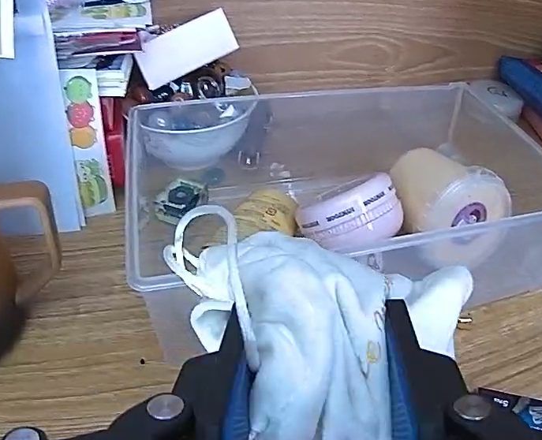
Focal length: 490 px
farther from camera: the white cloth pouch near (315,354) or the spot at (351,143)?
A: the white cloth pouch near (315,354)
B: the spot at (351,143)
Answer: B
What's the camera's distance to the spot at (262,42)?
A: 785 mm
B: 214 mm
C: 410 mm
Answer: C
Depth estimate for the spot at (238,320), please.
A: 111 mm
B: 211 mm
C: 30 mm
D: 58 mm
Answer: A
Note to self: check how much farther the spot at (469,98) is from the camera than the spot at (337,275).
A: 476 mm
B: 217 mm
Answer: B
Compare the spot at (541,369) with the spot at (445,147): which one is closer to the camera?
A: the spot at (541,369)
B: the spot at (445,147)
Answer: A
